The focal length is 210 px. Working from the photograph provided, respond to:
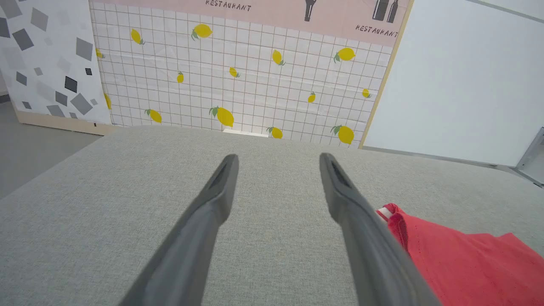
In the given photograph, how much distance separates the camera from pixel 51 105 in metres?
1.01

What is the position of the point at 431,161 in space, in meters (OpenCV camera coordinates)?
(0.399, 0.042, 0.507)

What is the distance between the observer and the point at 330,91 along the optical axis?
0.92 meters

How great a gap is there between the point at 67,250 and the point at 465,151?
173.6cm

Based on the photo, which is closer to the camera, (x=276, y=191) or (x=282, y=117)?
(x=276, y=191)

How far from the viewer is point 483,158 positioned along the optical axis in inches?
49.09

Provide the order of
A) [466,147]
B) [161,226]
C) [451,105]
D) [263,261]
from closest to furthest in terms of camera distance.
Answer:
[263,261] < [161,226] < [451,105] < [466,147]

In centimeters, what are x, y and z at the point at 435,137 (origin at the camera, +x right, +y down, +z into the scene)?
(96.7, -4.6, 119.4)

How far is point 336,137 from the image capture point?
102.2cm

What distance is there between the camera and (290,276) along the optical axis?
0.680 ft

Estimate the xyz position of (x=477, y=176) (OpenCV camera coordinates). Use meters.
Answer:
(0.482, 0.075, 0.465)

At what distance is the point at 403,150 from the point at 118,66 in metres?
1.56

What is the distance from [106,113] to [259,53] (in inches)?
32.55

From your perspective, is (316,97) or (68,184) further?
(316,97)

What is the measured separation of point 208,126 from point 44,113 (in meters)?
0.90

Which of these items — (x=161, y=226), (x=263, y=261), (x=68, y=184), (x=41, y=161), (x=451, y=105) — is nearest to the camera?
(x=263, y=261)

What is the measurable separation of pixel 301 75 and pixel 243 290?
0.85 meters

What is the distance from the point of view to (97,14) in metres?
0.81

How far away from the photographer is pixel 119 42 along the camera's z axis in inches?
33.73

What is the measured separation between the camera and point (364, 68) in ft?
2.88

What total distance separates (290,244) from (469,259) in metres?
0.19

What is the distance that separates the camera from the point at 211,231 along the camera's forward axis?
7.4 cm
